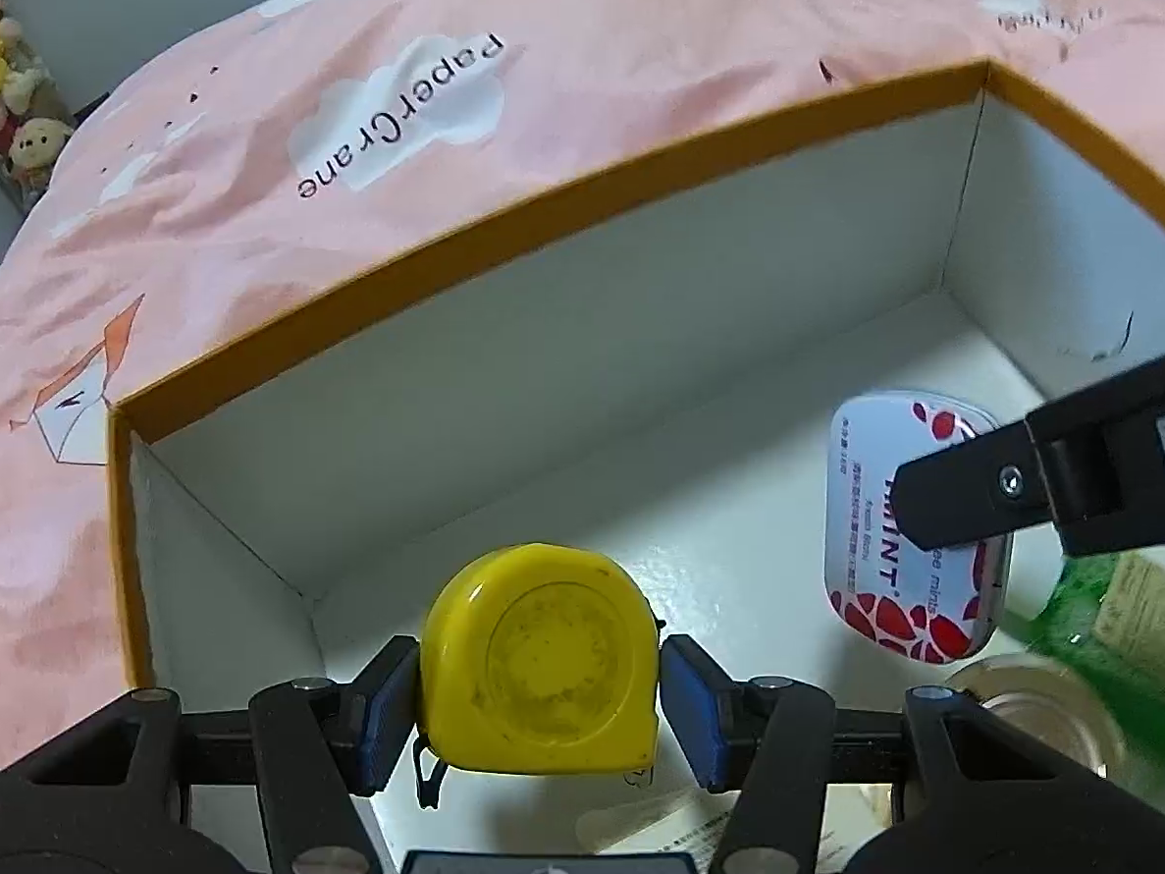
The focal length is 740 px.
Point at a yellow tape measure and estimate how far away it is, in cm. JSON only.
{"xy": [541, 663], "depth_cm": 13.6}
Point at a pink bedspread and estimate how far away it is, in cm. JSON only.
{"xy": [349, 69], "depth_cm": 44.2}
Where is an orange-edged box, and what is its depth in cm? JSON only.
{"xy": [546, 211], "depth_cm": 17.3}
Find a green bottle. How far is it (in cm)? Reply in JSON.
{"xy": [1154, 648], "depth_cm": 15.6}
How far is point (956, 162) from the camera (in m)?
0.218
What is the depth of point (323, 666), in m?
0.237
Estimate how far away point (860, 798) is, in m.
0.158
